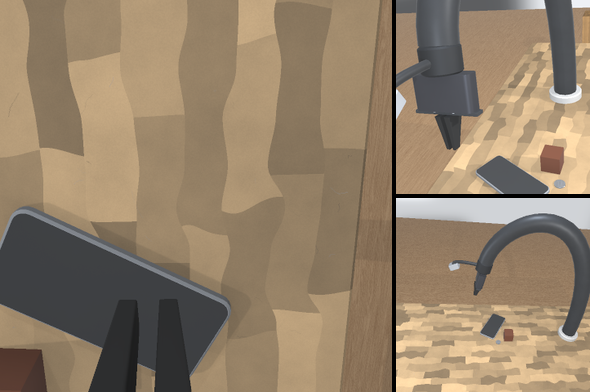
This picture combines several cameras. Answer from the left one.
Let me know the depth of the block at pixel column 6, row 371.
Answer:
About 12.4 inches.
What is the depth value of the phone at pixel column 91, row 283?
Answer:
Approximately 12.1 inches.
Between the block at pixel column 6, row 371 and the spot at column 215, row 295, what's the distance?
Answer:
I'd say 5.8 inches.
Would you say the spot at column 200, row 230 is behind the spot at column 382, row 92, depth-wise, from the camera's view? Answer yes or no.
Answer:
no
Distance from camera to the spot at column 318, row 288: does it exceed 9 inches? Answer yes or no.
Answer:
yes
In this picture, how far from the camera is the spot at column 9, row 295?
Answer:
About 12.3 inches.
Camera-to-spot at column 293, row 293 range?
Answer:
I'd estimate 12.3 inches.
